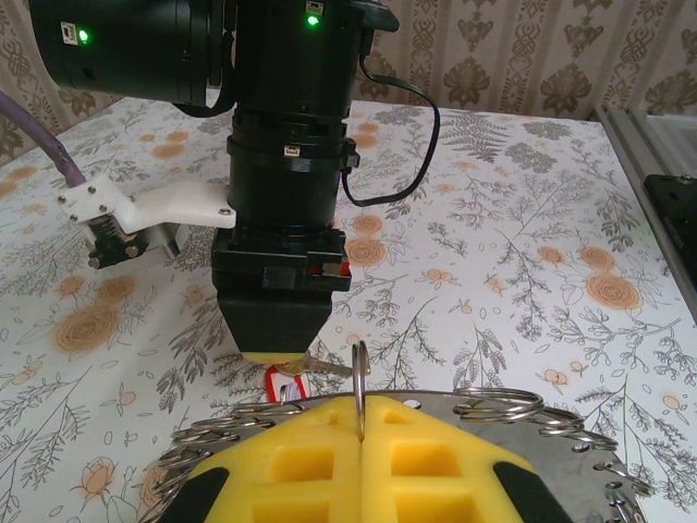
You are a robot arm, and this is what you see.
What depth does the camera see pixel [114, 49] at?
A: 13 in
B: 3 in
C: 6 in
C
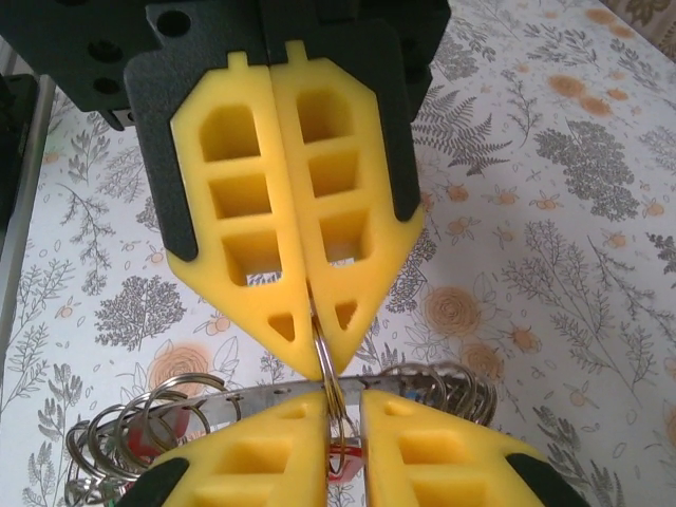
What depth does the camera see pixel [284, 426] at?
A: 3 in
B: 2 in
A
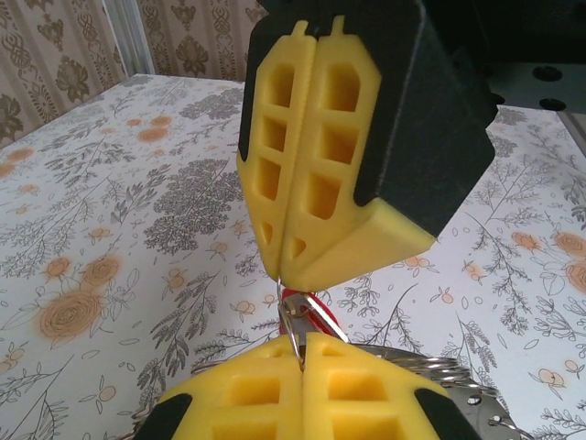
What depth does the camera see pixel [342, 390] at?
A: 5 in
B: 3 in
B
